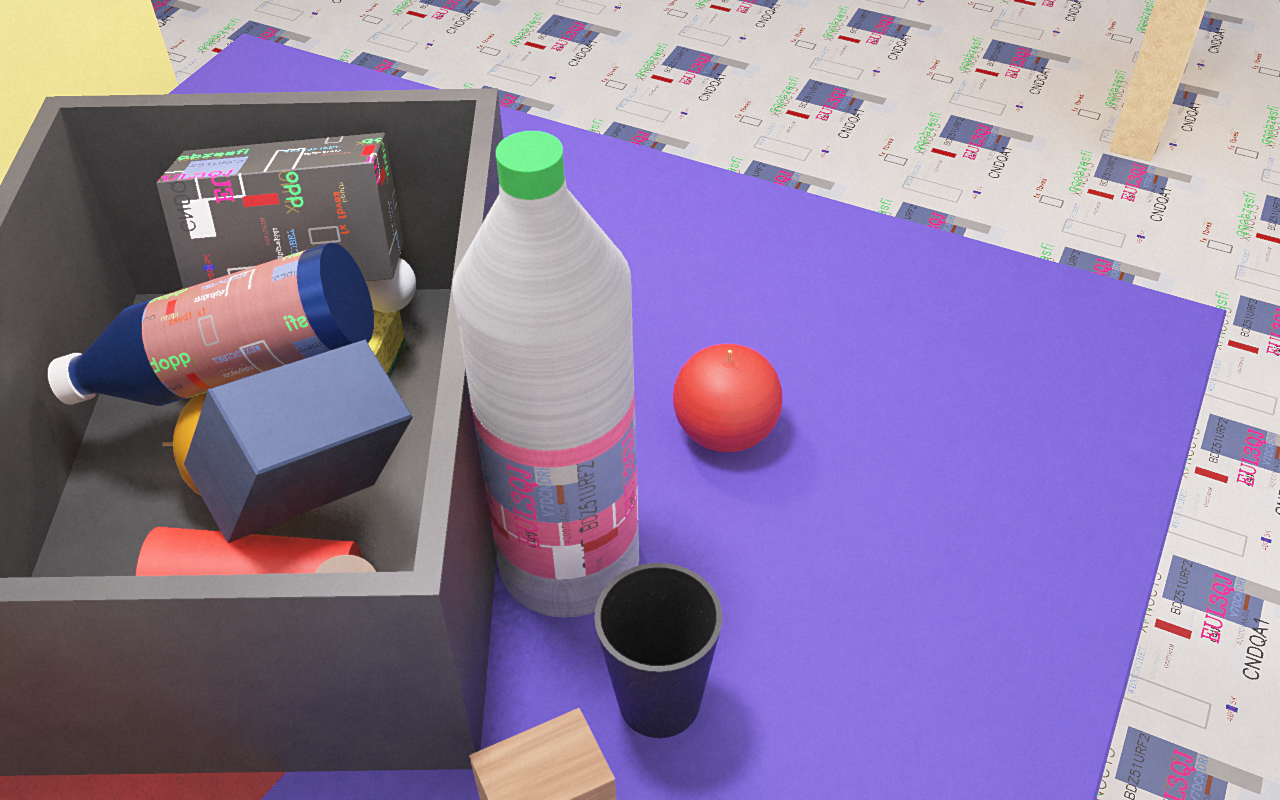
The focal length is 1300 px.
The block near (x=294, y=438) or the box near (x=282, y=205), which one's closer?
block

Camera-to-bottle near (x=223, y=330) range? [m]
0.755

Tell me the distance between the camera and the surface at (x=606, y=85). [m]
2.711

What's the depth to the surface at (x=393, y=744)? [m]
0.696

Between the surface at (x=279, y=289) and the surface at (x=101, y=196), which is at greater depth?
surface at (x=101, y=196)

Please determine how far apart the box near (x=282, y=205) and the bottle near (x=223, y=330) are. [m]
0.102

